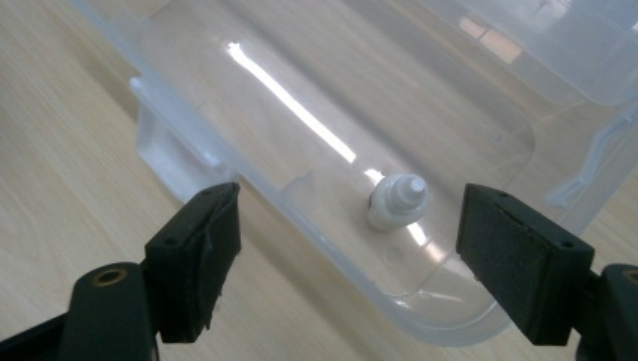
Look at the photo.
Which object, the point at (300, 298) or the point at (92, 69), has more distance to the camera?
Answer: The point at (92, 69).
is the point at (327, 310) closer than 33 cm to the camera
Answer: Yep.
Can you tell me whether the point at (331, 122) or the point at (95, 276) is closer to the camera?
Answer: The point at (95, 276).
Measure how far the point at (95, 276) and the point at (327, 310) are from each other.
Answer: ~18.0 cm.
